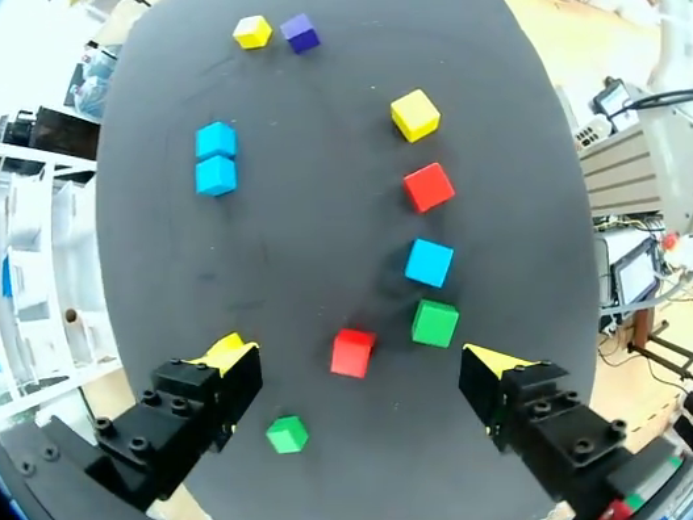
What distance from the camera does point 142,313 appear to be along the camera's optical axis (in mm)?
308

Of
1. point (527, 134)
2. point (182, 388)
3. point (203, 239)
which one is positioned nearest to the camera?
point (182, 388)

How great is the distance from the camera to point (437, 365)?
9.29 inches

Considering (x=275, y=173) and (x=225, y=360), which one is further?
(x=275, y=173)

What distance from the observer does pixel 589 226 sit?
195mm

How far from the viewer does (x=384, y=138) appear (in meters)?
0.231

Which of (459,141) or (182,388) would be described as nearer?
(182,388)

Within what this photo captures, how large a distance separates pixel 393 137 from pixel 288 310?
190mm

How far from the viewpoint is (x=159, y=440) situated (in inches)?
1.68

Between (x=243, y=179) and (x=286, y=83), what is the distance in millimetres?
113

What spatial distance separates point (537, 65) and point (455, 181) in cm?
18.4

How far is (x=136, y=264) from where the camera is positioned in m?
0.305

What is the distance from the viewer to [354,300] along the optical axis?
0.810 feet

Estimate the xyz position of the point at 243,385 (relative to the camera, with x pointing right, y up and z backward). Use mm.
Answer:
(-41, -50, -96)

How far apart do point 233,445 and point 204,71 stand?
1.658 ft

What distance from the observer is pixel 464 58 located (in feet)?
0.681

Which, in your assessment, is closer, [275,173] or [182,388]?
[182,388]

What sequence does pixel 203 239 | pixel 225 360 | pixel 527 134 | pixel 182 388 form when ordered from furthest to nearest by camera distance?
pixel 203 239, pixel 527 134, pixel 225 360, pixel 182 388

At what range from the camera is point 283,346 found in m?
0.264

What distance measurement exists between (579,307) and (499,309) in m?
0.097

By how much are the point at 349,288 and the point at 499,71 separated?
0.269m

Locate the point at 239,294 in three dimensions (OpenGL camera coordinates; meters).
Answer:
(-0.110, -0.037, -0.270)

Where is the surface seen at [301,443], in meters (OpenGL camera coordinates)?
(-0.050, -0.199, -0.250)
